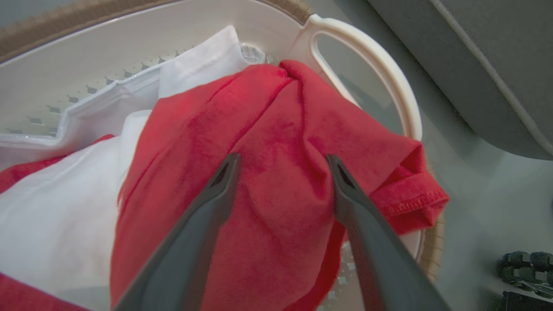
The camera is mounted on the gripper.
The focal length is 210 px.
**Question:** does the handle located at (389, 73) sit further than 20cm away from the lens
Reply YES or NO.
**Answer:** NO

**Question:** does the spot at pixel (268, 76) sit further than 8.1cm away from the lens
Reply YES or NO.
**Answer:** YES

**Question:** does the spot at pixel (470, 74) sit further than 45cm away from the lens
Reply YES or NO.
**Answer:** NO

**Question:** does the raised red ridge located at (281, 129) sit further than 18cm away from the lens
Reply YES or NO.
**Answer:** NO

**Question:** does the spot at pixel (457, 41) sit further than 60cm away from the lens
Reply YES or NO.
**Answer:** NO

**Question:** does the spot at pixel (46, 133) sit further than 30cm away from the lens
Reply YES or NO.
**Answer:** NO

